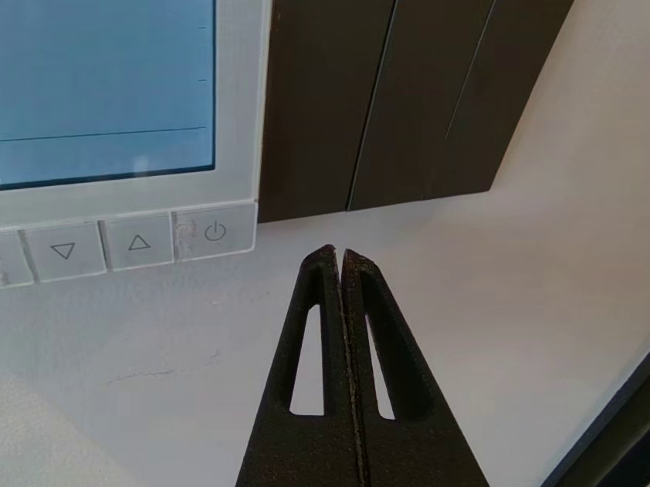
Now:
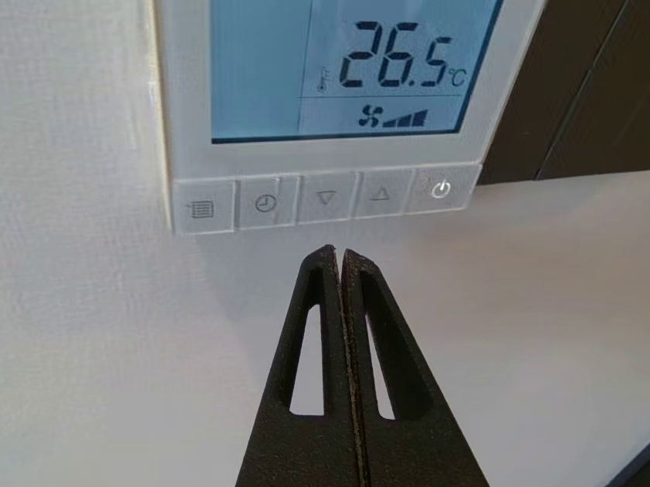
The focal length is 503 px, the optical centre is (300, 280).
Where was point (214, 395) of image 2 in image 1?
[37, 458]
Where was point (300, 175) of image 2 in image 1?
[18, 229]
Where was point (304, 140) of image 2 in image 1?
[8, 189]
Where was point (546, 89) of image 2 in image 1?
[324, 115]
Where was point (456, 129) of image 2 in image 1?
[212, 165]
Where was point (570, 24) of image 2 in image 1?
[326, 42]
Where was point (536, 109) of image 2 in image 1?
[319, 136]
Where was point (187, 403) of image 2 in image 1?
[4, 469]
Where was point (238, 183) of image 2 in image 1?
out of view
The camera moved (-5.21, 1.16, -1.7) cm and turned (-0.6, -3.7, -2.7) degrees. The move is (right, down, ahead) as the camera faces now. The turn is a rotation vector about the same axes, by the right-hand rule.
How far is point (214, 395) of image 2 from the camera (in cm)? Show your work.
Match in image 1: (37, 458)
Lens distortion: small
With the camera's turn undone = (37, 458) rotated by (0.6, 3.7, 2.7) degrees = (70, 435)
Shift in x = 70 - 214 = -144 px
Pixels from centre = 70 - 300 = -230 px
Depth = (focal length * move right - pixels from centre * move ahead) / shift = (503 * (-5.21) - (-230) * (-1.7)) / (-144) = (-2620.63 - 391) / (-144) = -3011.63 / (-144) = 20.9 cm
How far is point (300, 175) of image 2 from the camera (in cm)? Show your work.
Match in image 1: (18, 229)
Lens distortion: small
With the camera's turn undone = (18, 229) rotated by (0.6, 3.7, 2.7) degrees = (62, 213)
Shift in x = 62 - 300 = -238 px
Pixels from centre = 62 - 300 = -238 px
Depth = (focal length * move right - pixels from centre * move ahead) / shift = (503 * (-5.21) - (-238) * (-1.7)) / (-238) = (-2620.63 - 404.6) / (-238) = -3025.23 / (-238) = 12.7 cm
